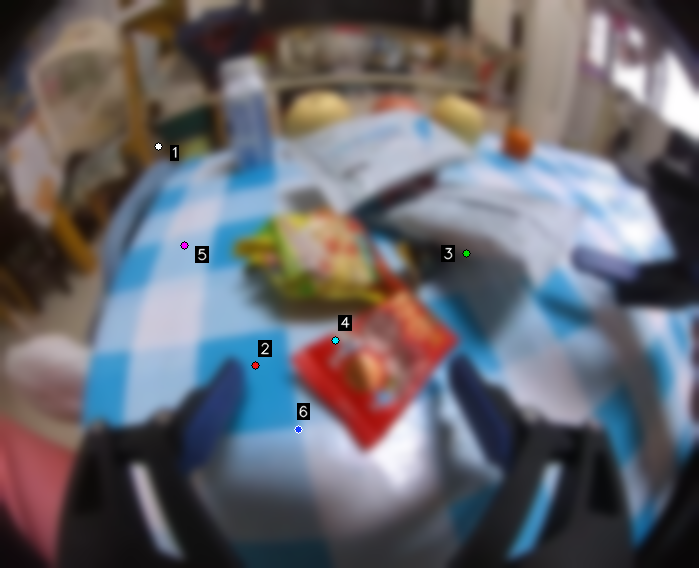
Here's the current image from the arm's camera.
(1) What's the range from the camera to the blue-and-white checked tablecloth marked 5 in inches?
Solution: 7.8
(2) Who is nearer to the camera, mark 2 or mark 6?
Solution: mark 6
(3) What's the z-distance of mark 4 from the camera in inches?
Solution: 4.6
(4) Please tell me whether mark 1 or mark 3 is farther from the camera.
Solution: mark 1
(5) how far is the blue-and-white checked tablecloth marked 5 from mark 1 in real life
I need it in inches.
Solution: 52.4
